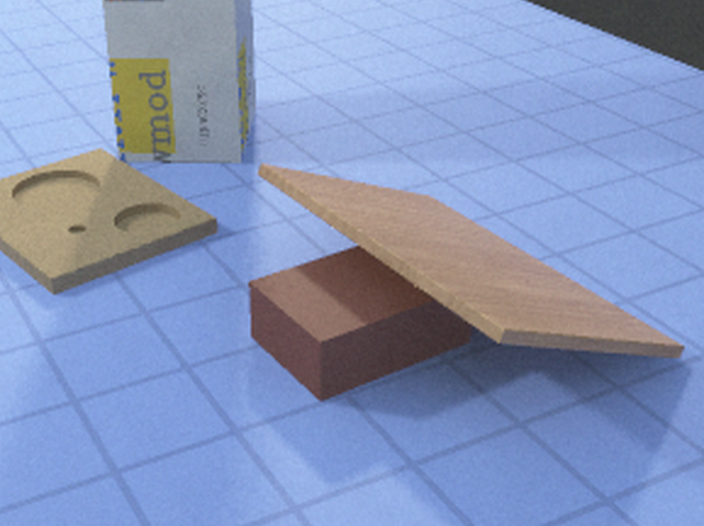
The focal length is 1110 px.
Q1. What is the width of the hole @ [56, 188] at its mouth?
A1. 0.043 metres.

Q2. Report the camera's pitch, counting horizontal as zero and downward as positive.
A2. 30°.

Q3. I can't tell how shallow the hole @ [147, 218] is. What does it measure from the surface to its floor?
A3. 0.005 metres.

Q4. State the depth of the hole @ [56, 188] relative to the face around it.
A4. 0.004 metres.

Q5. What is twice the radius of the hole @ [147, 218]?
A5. 0.031 metres.

